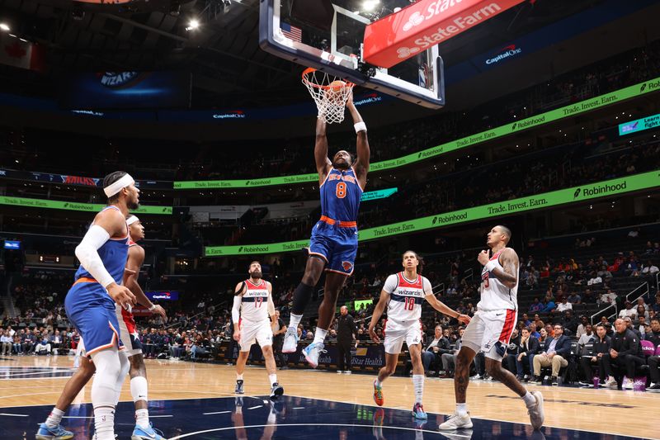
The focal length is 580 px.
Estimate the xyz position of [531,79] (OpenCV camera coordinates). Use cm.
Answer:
(1184, -823, 3397)

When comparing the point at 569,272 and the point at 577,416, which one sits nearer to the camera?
the point at 577,416

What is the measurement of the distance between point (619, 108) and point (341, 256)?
28.0m

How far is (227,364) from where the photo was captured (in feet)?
74.5

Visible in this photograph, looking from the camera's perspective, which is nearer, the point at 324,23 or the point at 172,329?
the point at 324,23

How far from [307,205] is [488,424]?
36.3 meters

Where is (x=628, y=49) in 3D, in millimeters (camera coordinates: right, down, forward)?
(15455, -8807, 29984)

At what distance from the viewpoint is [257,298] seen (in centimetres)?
1080

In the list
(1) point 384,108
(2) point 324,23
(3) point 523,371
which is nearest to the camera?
(2) point 324,23

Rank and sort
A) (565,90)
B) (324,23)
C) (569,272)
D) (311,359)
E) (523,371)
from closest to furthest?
(311,359), (324,23), (523,371), (569,272), (565,90)

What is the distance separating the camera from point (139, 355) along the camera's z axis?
19.6 feet

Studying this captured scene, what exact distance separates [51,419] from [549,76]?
33.4 m

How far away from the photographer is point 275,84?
41.2 meters

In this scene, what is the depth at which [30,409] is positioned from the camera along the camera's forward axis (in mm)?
7215

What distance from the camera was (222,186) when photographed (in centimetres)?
4172

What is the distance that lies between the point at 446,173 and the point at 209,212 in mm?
18841

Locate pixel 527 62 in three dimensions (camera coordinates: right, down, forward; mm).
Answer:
(11130, -8876, 32594)

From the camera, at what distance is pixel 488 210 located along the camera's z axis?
29.2 meters

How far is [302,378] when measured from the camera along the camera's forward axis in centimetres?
1516

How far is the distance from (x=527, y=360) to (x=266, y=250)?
2611 cm

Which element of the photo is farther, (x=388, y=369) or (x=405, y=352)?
(x=405, y=352)

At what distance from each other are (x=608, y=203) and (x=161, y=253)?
2927 cm

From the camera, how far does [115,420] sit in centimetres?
667
